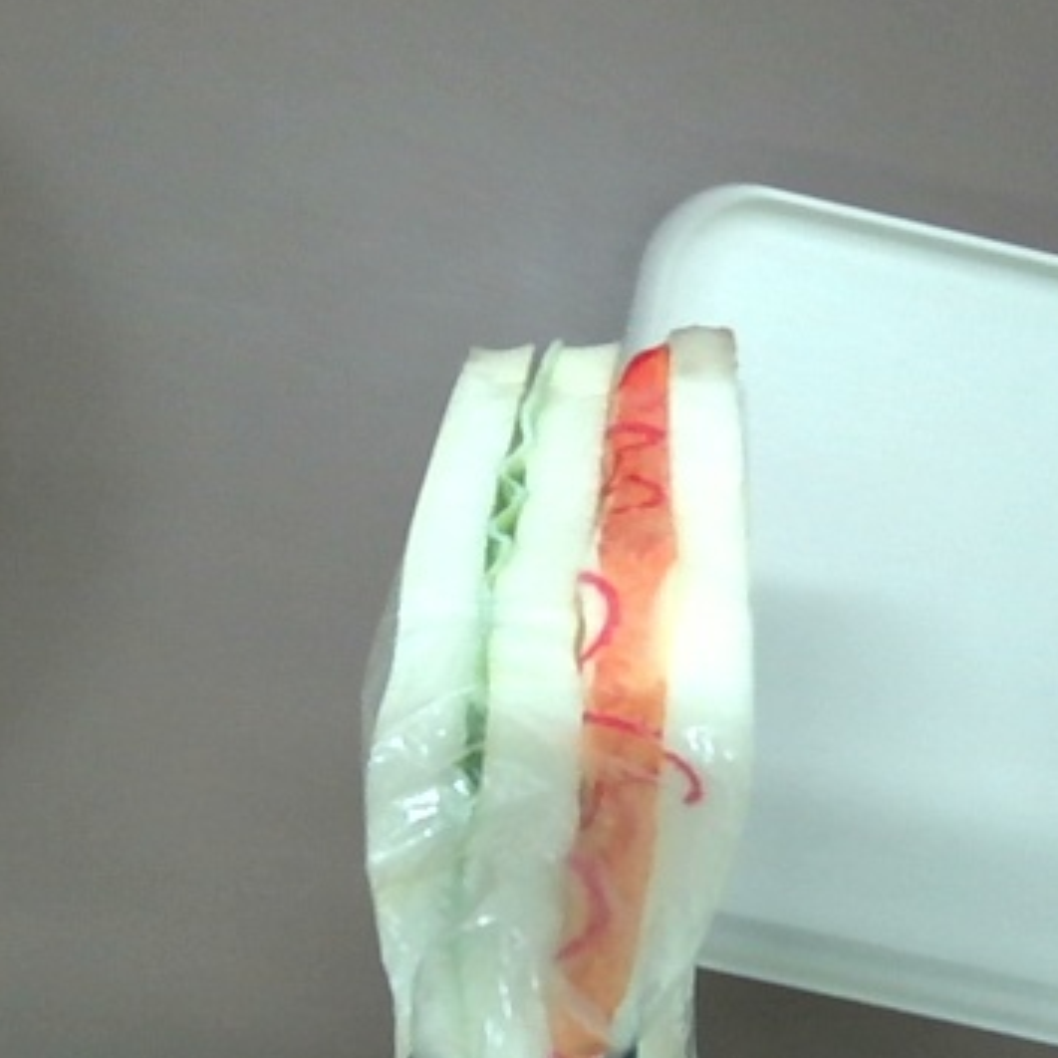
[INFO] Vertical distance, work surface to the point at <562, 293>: 0.000 meters
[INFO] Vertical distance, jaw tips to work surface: 0.251 meters
